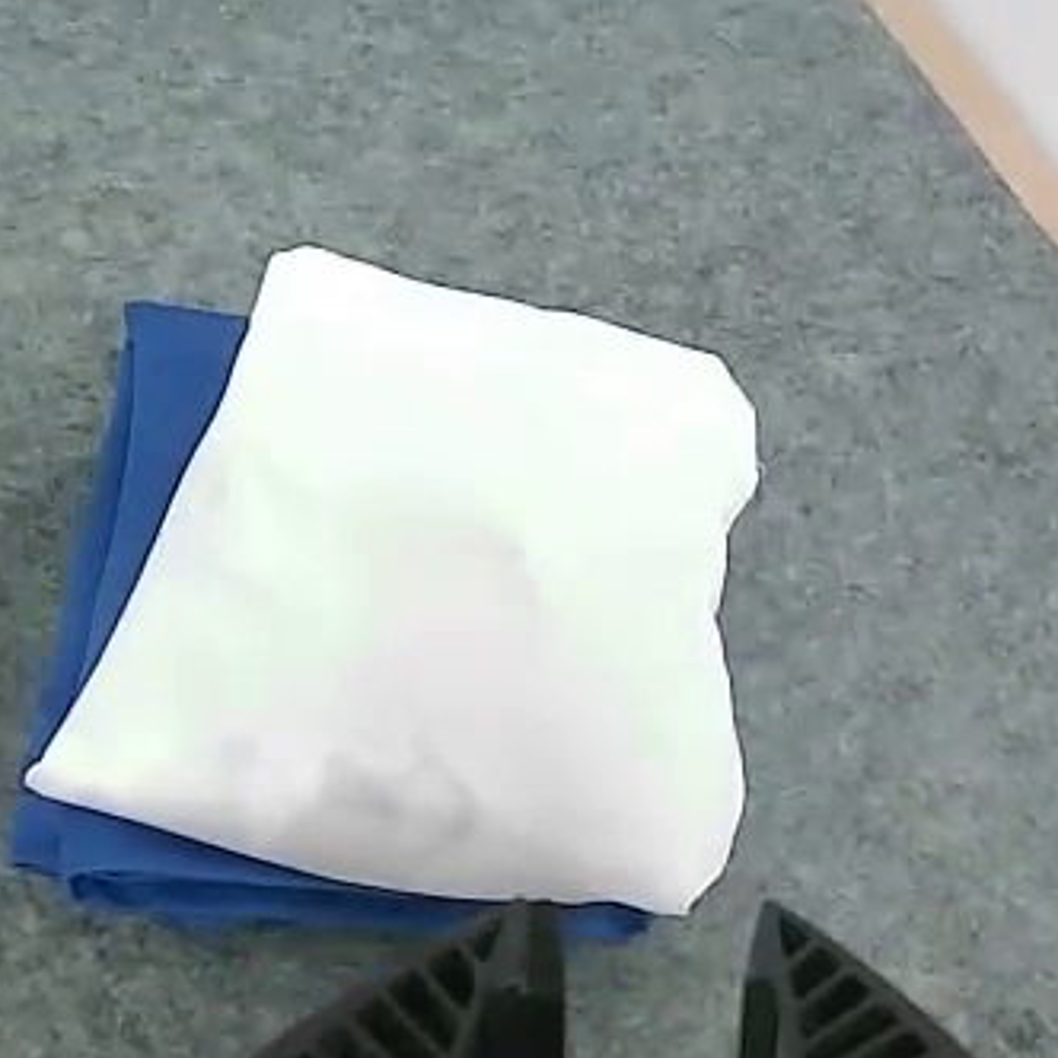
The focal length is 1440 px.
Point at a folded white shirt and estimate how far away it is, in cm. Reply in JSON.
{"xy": [441, 613], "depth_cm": 29.7}
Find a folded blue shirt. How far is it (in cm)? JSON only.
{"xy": [157, 457], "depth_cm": 30.9}
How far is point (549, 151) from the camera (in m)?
0.39
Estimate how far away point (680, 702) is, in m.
0.30
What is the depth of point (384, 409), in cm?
31.3
